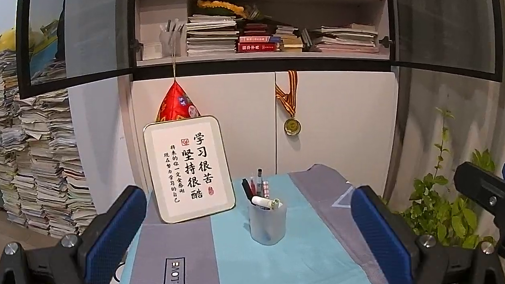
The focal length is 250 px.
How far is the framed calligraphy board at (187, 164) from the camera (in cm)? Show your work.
Real span ≈ 24.6 cm
Endpoints: (178, 119), (199, 218)
Span in the image = √((199 − 178)² + (218 − 119)²) = 101 px
Depth = focal length × real span ÷ span in the image = 250 × 24.6 ÷ 101 = 60.9 cm
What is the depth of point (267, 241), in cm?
45.5
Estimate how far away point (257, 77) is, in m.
0.846
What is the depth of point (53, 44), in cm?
76.5
